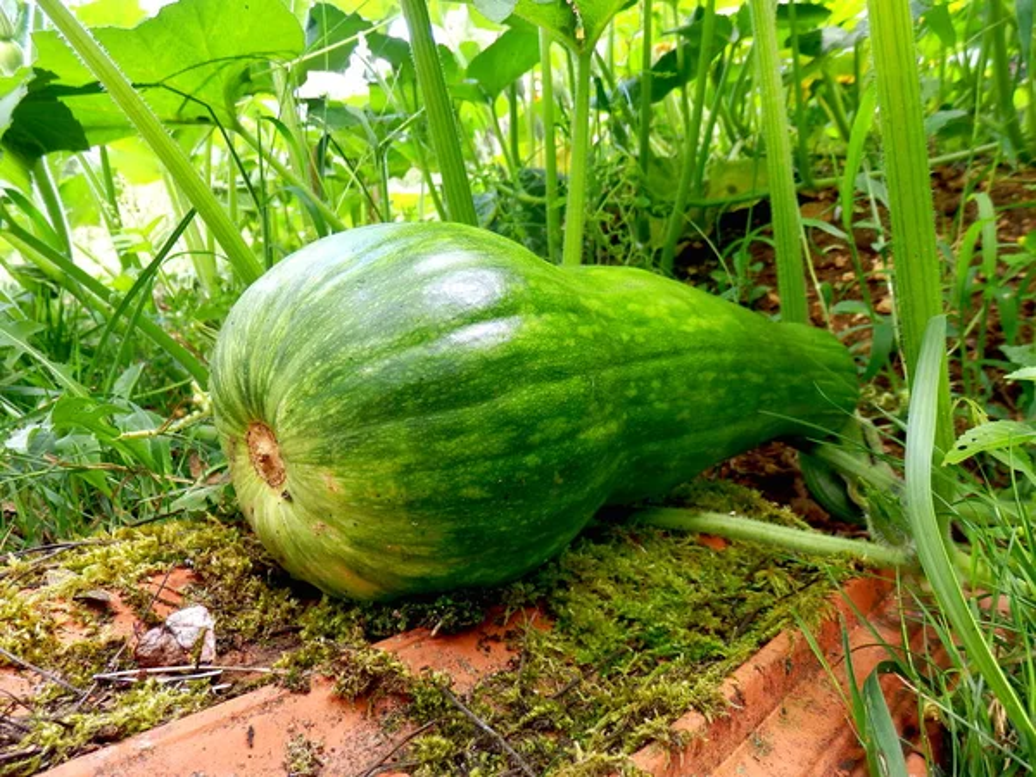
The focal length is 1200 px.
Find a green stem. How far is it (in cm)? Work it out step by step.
Location: (772, 536)
Edge pixels: (638, 511), (914, 560)
Apparent span = √((914 − 638)² + (560 − 511)²) = 280 px
Real span ≈ 13.3 cm
Depth = focal length × real span ÷ apparent span = 1200 × 13.3 ÷ 280 = 57.0 cm
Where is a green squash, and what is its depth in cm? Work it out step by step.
Location: (486, 401)
Edge pixels: (221, 427), (853, 370)
Apparent span = √((853 − 221)² + (427 − 370)²) = 635 px
Real span ≈ 26.2 cm
Depth = focal length × real span ÷ apparent span = 1200 × 26.2 ÷ 635 = 49.5 cm
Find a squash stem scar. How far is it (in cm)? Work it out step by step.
Location: (265, 454)
Edge pixels: (252, 422), (278, 487)
Apparent span = √((278 − 252)² + (487 − 422)²) = 70 px
Real span ≈ 3.0 cm
Depth = focal length × real span ÷ apparent span = 1200 × 3.0 ÷ 70 = 51.4 cm
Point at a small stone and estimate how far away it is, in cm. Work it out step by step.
Location: (178, 639)
Edge pixels: (135, 658), (214, 625)
Apparent span = √((214 − 135)² + (658 − 625)²) = 86 px
Real span ≈ 3.4 cm
Depth = focal length × real span ÷ apparent span = 1200 × 3.4 ÷ 86 = 47.4 cm
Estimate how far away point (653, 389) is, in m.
0.545
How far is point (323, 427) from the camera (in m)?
0.476
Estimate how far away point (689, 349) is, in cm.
56.9
